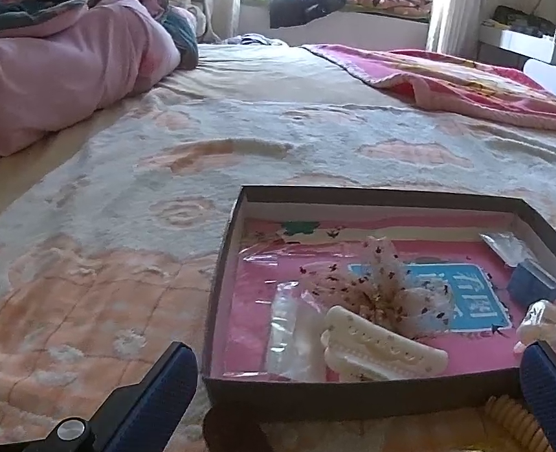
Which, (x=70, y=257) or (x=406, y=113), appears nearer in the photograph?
(x=70, y=257)

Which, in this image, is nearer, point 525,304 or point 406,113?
point 525,304

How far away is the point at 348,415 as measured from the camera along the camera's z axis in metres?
0.20

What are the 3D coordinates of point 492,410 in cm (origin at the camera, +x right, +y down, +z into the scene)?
(12.3, 11.1, 19.3)

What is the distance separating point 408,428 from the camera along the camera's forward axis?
0.20 meters

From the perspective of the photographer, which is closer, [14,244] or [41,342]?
[41,342]

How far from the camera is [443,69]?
4.156 ft

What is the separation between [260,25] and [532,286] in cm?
275.2

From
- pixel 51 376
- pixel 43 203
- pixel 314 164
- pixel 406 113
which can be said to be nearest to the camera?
pixel 51 376

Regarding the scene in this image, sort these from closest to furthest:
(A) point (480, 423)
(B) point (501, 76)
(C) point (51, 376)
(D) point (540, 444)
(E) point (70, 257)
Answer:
(D) point (540, 444)
(A) point (480, 423)
(C) point (51, 376)
(E) point (70, 257)
(B) point (501, 76)

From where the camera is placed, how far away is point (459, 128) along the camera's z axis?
2.245ft

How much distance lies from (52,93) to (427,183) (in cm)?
62.1

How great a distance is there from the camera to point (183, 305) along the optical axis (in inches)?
11.76

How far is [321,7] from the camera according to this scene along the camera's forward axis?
2.48 metres

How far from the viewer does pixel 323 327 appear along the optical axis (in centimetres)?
22.7

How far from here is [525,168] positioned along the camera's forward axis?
56.1 cm

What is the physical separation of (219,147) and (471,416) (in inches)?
18.43

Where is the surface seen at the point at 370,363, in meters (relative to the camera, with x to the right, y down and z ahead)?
(0.049, 0.076, 0.206)

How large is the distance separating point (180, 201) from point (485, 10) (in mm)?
3071

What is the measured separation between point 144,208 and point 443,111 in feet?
2.16

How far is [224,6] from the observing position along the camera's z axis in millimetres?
2333

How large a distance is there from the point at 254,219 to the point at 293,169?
0.466 feet

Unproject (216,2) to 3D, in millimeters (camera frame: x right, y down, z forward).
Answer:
(-460, -1437, 2300)
